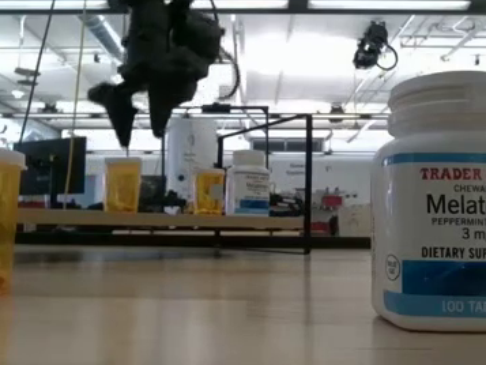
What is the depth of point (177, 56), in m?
0.516
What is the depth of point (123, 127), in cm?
59.0
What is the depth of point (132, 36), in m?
0.587
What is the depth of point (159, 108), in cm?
54.6
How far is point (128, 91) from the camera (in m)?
0.606
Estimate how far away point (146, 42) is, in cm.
57.9
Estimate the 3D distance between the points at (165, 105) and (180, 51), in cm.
7.1
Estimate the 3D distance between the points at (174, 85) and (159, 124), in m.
0.054
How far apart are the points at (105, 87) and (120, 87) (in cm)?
2.1
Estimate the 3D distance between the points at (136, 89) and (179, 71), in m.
0.082
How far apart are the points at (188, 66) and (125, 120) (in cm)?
12.7
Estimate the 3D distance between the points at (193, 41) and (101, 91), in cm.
14.9
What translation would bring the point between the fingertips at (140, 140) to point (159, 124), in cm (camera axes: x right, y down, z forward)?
2.8, -1.8, -2.0
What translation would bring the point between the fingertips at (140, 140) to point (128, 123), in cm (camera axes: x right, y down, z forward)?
-2.4, -2.7, 3.3
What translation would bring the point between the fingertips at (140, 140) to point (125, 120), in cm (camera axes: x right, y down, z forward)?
-2.7, -3.0, 3.0
